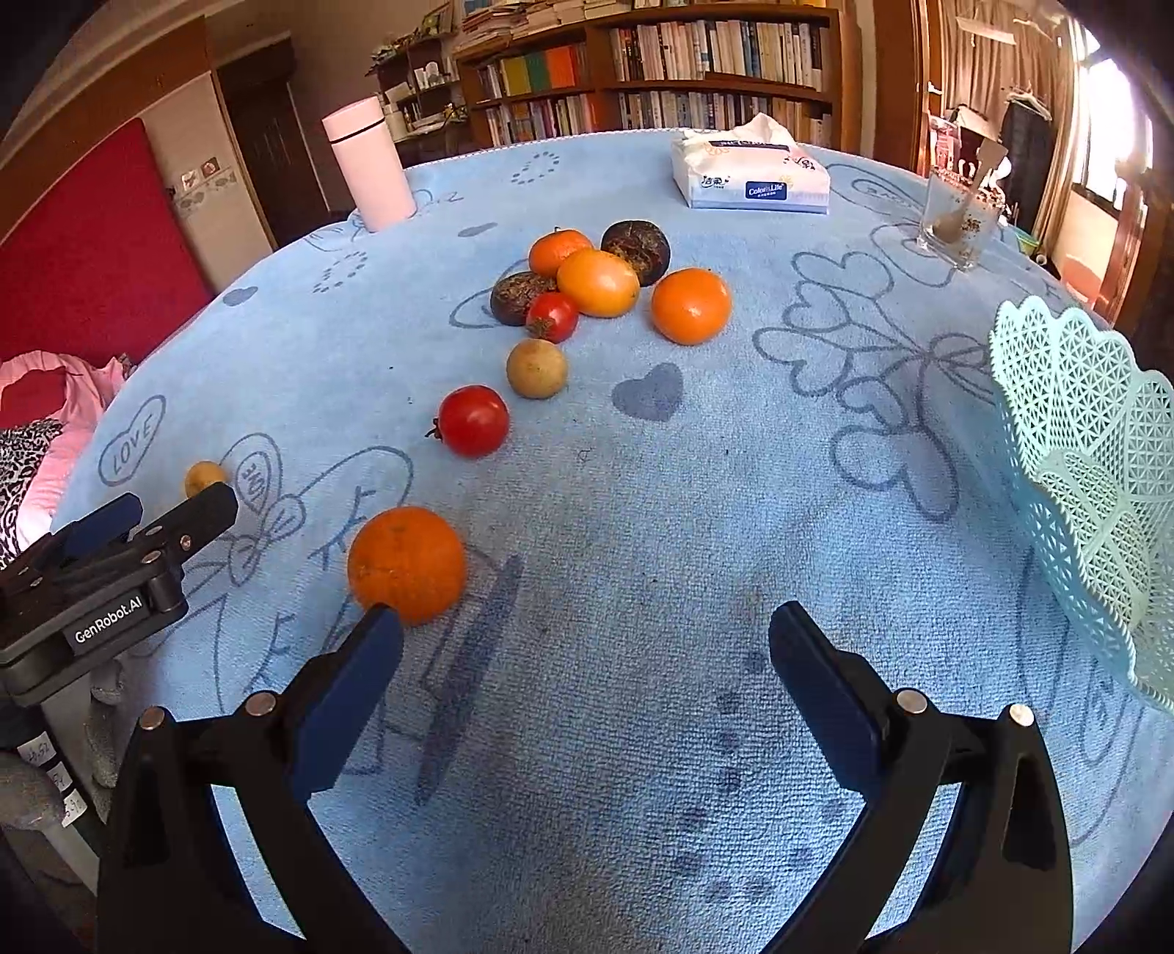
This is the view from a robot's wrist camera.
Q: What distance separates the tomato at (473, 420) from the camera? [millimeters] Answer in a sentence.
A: From the lens, the tomato at (473, 420) is about 169 mm away.
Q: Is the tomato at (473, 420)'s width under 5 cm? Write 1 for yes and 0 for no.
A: 1
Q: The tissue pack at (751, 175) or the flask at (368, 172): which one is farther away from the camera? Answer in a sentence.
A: Looking at the tissue pack at (751, 175) and the flask at (368, 172), the one further back is the flask.
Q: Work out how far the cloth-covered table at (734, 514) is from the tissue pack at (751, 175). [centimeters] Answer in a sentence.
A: The direct distance between the cloth-covered table at (734, 514) and the tissue pack at (751, 175) works out to 29.6 cm.
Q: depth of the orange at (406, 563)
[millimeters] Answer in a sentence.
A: The distance from the camera to the orange at (406, 563) is 124 mm.
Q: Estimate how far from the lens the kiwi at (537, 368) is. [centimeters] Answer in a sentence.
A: The kiwi at (537, 368) lies at roughly 18.3 cm from the camera.
